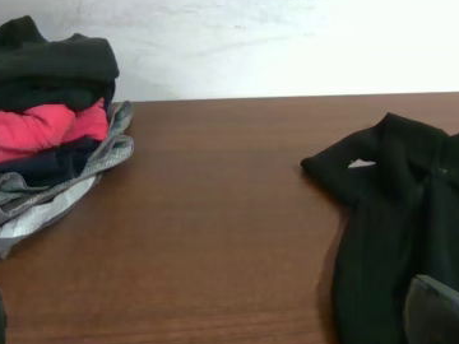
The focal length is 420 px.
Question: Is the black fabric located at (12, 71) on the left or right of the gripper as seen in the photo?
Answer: Left.

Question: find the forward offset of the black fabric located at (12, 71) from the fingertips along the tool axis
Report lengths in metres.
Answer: 0.294 m.

